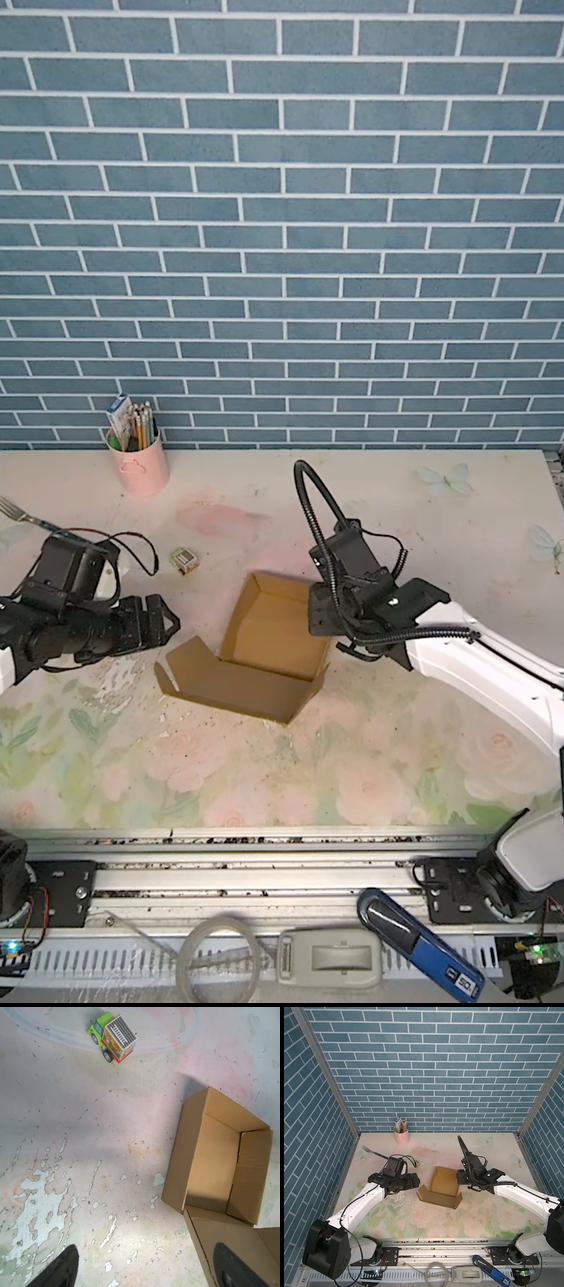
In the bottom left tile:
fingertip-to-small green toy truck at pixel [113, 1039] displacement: left by 3.2 centimetres, up by 12.2 centimetres, forward by 15.0 centimetres
